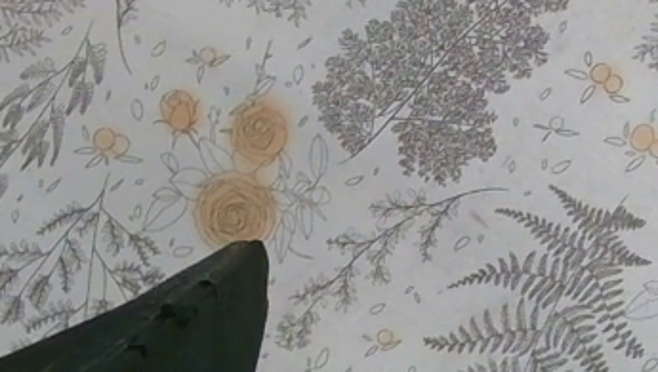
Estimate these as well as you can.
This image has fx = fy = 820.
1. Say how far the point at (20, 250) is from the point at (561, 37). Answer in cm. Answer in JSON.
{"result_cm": 28.1}
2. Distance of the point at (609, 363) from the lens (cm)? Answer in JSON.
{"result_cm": 38.5}
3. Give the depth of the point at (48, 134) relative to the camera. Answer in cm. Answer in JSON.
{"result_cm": 42.2}
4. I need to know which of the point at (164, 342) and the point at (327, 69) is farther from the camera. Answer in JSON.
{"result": "point at (327, 69)"}
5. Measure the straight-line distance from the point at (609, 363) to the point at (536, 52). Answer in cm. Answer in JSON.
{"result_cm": 15.5}
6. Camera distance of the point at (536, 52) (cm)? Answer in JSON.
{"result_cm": 38.0}
